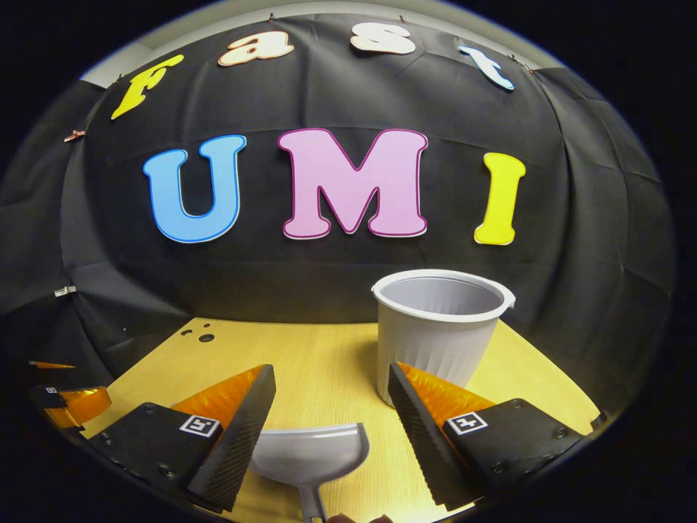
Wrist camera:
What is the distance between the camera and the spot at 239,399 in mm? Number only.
87
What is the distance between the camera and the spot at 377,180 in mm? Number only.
471
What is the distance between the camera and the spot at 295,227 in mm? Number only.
496
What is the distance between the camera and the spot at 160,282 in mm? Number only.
510
